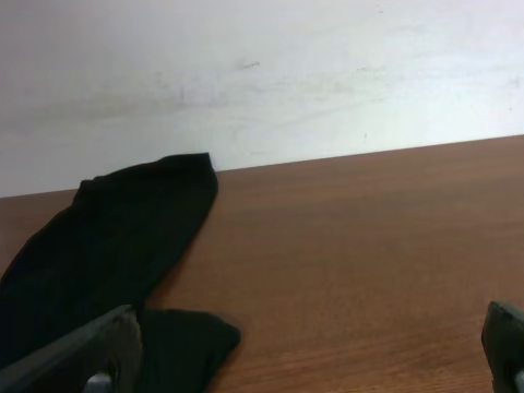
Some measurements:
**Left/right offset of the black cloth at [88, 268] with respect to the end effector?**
That's 10.0 inches to the left.

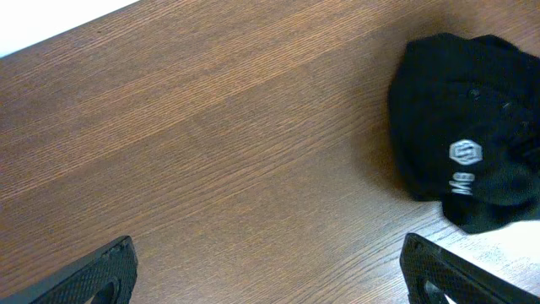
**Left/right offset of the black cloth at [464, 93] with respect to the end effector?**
That's 7.8 inches to the right.

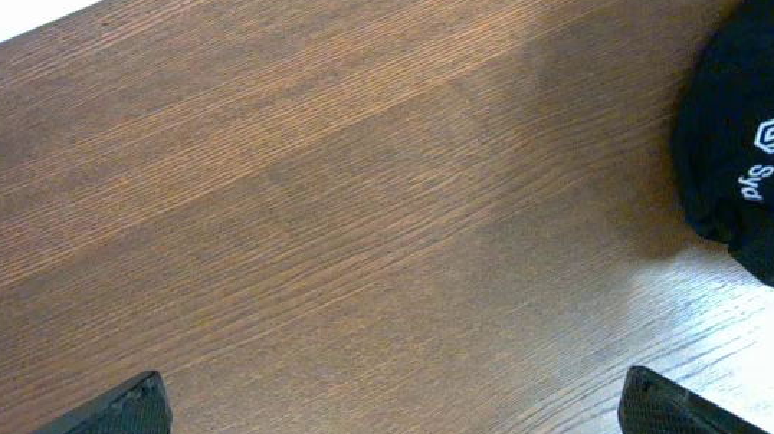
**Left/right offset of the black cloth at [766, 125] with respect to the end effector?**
That's 9.3 inches to the right.

